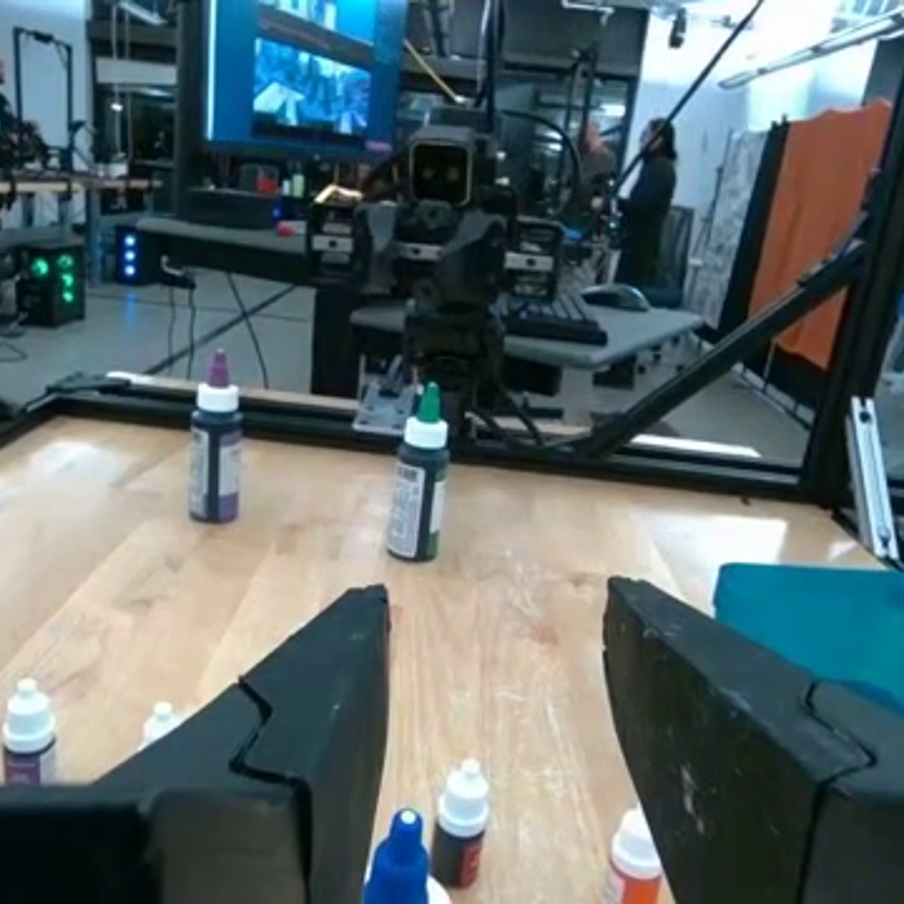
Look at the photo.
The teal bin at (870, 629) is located 16.4 inches from the end effector's fingertips.
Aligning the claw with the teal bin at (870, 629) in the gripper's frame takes 9.4 inches to the right and 7.2 inches down.
